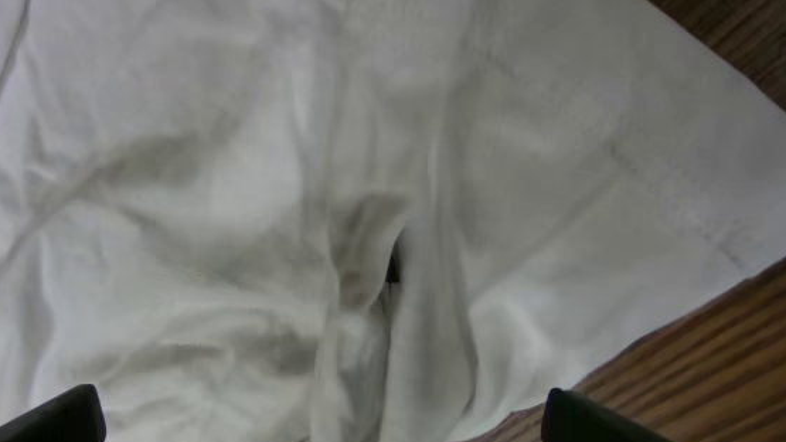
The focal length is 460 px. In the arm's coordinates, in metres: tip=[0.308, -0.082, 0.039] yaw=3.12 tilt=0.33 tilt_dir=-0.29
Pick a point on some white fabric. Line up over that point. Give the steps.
White fabric: at (231, 129)
Spot straight below the gripper: (378, 317)
Gap right in the image ≈ -0.049 m
Gap up in the image ≈ 0.050 m
Image right, in the arm's axes = (cos(yaw), sin(yaw)) = (cos(3.12), sin(3.12)) = (-1.000, 0.022)
Image up, in the arm's axes = (-sin(yaw), cos(yaw)) = (-0.022, -1.000)
Move = gap right × image right + gap up × image up = -0.049 × (-1.000, 0.022) + 0.050 × (-0.022, -1.000) = (0.048, -0.051) m
New position = tip + move = (0.308, -0.082) + (0.048, -0.051) = (0.356, -0.133) m
Length of the move = √(0.048² + (-0.051)²) = 0.070 m
Already lined up (within 0.02 m)? 0.070 ≥ 0.02, so no
